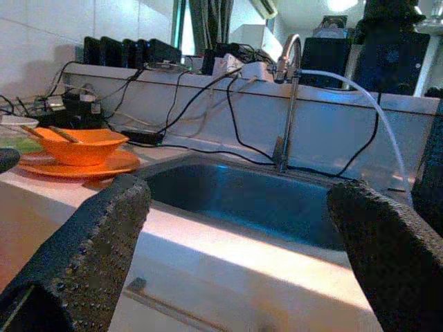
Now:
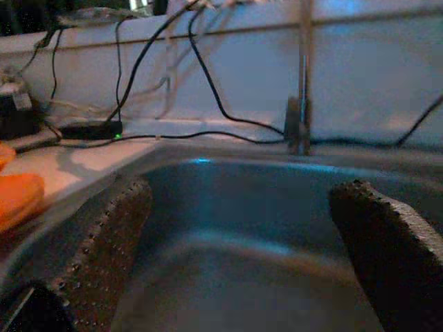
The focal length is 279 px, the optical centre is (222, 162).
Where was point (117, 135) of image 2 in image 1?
[158, 143]
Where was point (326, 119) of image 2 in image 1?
[298, 155]
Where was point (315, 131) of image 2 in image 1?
[290, 161]
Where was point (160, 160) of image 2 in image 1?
[194, 160]
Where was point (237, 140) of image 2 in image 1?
[242, 159]
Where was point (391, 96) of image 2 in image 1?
[336, 147]
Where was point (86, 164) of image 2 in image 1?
[146, 154]
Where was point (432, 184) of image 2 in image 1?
hidden
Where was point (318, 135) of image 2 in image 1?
[292, 164]
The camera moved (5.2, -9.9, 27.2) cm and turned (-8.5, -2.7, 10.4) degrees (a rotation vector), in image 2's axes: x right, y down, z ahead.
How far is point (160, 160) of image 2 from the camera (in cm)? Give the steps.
Match in image 1: (194, 160)
Lens distortion: small
Without the rotation = (194, 160) rotated by (8.5, 2.7, -10.4) degrees = (203, 123)
Disparity in x = 203 - 160 = 43 px
Pixels from centre = 203 - 222 = -19 px
Depth = (focal length * move right - pixels from centre * move ahead) / disparity = (279 * 5.2 - (-19) * 27.2) / 43 = (1450.8 - (-516.8)) / 43 = 1967.6 / 43 = 45.8 cm
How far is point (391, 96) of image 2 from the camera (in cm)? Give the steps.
Match in image 1: (336, 147)
Lens distortion: small
Without the rotation = (336, 147) rotated by (8.5, 2.7, -10.4) degrees = (346, 82)
Disparity in x = 346 - 391 = -45 px
Pixels from centre = 346 - 222 = 124 px
Depth = (focal length * move right - pixels from centre * move ahead) / disparity = (279 * 5.2 - 124 * 27.2) / (-45) = (1450.8 - 3372.8) / (-45) = -1922 / (-45) = 42.7 cm
